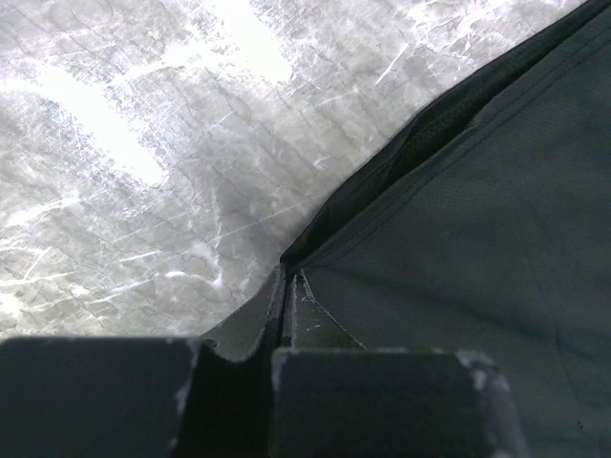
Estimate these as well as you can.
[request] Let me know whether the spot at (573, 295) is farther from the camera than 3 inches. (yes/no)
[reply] yes
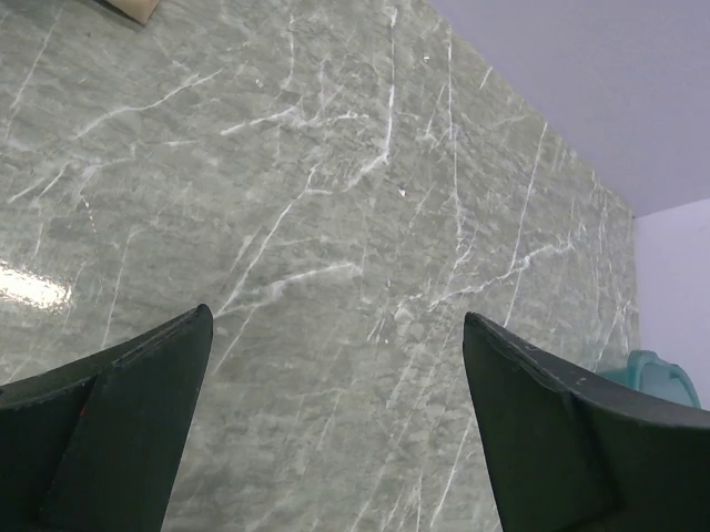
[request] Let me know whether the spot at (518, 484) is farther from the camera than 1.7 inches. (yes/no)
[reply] yes
